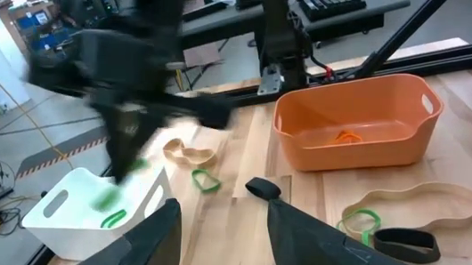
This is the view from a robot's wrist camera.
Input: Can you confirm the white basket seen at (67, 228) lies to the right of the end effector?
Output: no
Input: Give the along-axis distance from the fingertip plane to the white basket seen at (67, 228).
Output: 21.9 centimetres
